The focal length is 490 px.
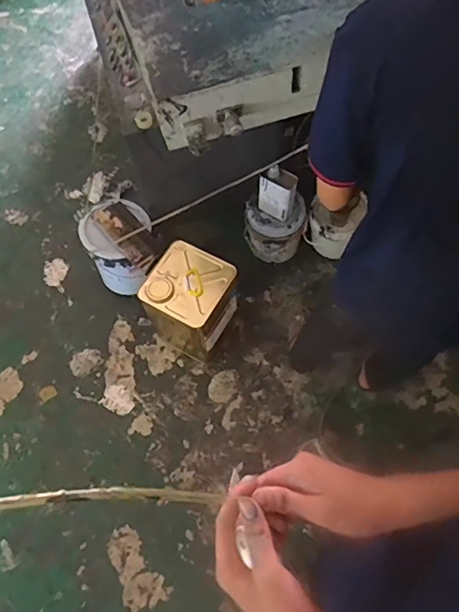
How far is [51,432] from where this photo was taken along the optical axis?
171.2 centimetres

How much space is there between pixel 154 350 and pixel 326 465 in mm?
1355

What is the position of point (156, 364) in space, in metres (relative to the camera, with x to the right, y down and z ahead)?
(-0.265, 0.211, 1.780)

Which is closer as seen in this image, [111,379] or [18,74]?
[111,379]

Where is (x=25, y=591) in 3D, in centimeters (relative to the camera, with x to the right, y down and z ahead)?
(-61.6, 86.2, 148.5)

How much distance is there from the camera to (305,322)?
176.7cm

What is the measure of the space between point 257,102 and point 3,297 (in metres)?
1.23

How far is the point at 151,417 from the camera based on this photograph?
1.71 metres

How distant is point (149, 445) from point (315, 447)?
0.56 metres

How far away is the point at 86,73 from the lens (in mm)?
2367

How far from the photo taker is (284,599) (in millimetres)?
439

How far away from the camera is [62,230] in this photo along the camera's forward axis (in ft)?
6.66

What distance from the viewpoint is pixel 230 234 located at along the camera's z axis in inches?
74.18

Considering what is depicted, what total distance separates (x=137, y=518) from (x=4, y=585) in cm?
43.5

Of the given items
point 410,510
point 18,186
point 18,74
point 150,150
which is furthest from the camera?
point 18,74

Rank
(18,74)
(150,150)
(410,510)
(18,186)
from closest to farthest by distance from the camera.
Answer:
(410,510) → (150,150) → (18,186) → (18,74)

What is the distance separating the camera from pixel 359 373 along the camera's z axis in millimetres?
1718

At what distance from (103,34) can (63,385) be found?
125.2cm

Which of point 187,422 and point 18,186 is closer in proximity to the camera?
point 187,422

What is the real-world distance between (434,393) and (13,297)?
5.209 feet

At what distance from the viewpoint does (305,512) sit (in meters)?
0.47

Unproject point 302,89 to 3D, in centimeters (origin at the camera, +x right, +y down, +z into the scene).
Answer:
(19.4, -57.7, 131.4)

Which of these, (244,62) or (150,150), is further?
(150,150)
